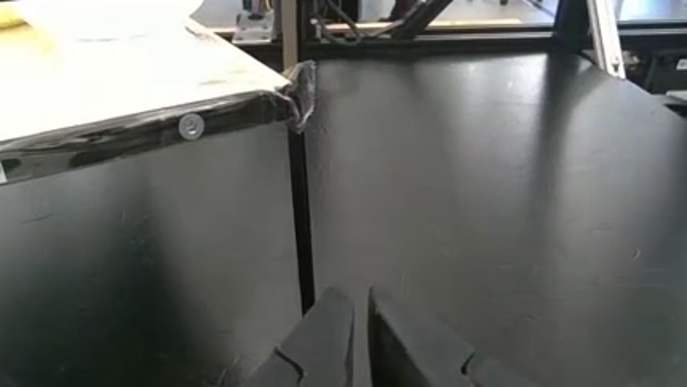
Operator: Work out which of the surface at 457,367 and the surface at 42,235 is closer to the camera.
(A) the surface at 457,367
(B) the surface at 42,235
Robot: A
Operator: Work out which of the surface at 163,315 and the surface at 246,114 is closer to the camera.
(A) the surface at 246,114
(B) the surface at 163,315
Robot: A
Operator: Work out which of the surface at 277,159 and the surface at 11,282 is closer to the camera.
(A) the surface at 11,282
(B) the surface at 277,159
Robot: A
